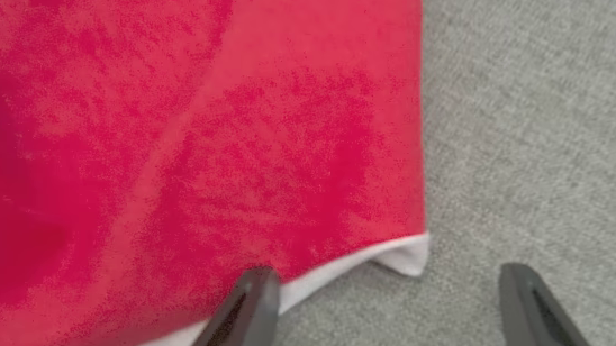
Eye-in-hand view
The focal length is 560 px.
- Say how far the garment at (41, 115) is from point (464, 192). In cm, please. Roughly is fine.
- Approximately 9 cm.
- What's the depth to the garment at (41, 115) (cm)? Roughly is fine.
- About 12 cm from the camera.
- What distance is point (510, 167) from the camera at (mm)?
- Point (510, 167) sits about 118 mm away.
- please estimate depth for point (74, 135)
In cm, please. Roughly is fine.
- 11 cm from the camera.
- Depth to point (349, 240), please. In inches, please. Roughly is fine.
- Depth: 4 in.
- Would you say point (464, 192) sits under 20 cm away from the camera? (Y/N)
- Y
